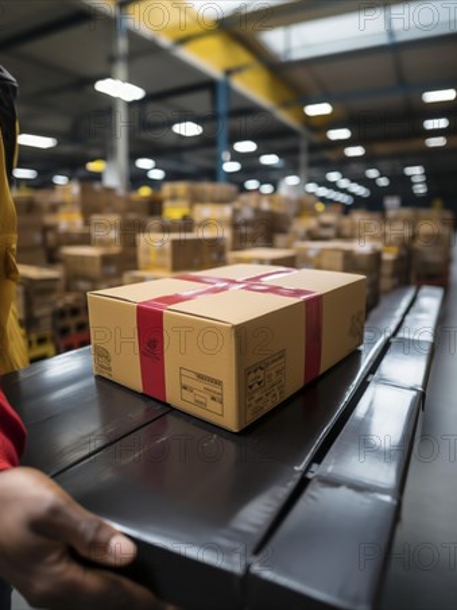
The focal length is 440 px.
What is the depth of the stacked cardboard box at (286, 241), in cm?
682.4
